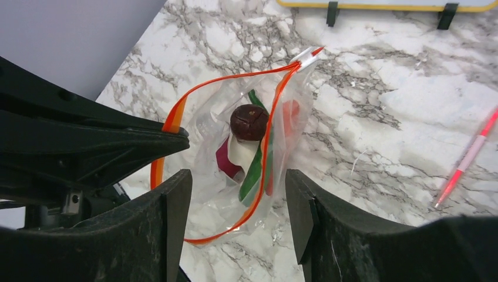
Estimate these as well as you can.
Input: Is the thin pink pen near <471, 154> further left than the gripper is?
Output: no
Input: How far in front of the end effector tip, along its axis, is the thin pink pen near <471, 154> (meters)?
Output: 0.097 m
